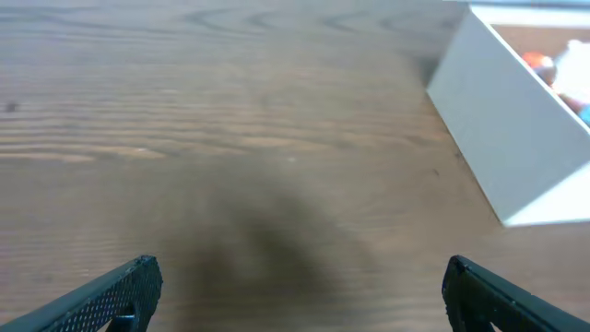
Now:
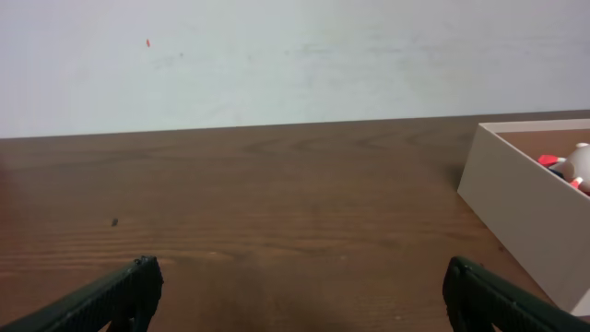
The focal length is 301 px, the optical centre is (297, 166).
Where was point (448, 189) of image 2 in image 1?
[416, 86]
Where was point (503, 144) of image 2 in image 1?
[493, 37]
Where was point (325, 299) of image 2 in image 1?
[268, 204]
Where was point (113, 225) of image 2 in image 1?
[10, 110]
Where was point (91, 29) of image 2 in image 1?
out of view
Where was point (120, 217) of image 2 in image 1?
[22, 100]
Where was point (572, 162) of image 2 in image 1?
[559, 66]
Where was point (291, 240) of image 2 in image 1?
[235, 137]
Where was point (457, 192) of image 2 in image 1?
[426, 90]
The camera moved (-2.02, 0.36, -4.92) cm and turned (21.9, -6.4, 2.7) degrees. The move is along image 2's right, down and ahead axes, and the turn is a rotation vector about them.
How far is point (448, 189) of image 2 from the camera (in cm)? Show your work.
Same point in image 1: (416, 86)
Lens distortion: small
Without the rotation = (416, 86) rotated by (-21.9, 6.4, -2.7) degrees = (451, 196)
Disparity in y = 196 - 189 = 7 px, too small to triangulate
Depth: about 41.3 cm
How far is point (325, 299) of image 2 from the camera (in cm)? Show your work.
Same point in image 1: (268, 204)
Lens distortion: small
Without the rotation = (268, 204) rotated by (-21.9, 6.4, -2.7) degrees = (306, 334)
Disparity in y = 334 - 299 = 35 px
Pixels from centre = 334 - 166 = 168 px
Depth = (focal length * move down - pixels from centre * move ahead) / disparity = (301 * 0.36 - 168 * (-4.92)) / 35 = (108.36 - (-826.56)) / 35 = 934.92 / 35 = 26.7 cm
